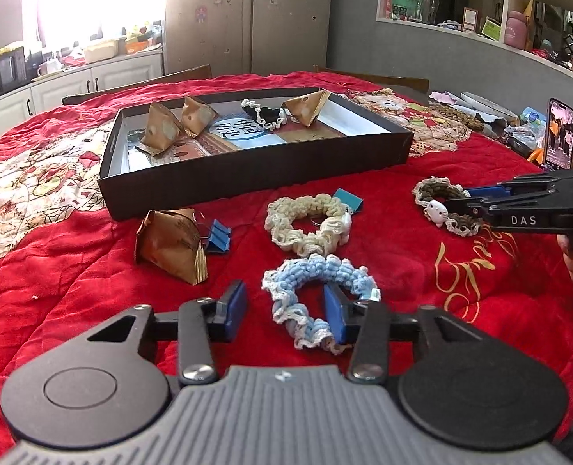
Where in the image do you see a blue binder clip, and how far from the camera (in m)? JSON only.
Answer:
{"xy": [218, 236], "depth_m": 0.198}

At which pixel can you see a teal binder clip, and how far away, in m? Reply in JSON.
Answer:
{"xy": [348, 199], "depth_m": 0.241}

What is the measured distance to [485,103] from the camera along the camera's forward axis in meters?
0.705

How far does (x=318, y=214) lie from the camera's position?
22.5 centimetres

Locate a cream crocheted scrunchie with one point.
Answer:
(307, 224)

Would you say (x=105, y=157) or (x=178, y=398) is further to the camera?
(x=105, y=157)

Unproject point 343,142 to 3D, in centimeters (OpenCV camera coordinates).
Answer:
(5.3, -8.4, 26.0)

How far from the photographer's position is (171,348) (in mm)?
134

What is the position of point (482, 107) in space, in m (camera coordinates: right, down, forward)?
(0.577, -0.358, 0.649)

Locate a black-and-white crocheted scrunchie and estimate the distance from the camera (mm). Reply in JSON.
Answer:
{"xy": [265, 117], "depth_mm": 347}

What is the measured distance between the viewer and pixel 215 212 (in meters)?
0.228

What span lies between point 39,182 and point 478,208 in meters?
0.469

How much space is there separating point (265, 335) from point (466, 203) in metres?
0.201

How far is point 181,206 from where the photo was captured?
0.753ft

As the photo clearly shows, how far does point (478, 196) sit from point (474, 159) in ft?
0.595

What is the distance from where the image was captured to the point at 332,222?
0.194 meters

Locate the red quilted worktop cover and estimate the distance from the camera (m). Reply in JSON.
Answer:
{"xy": [73, 283], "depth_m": 0.158}

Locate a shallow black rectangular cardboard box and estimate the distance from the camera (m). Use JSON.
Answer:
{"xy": [249, 166], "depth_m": 0.235}

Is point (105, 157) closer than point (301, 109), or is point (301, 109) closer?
point (105, 157)

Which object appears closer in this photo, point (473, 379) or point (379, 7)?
point (473, 379)

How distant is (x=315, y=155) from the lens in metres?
0.256

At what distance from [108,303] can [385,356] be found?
156 millimetres

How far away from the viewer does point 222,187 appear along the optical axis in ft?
0.775
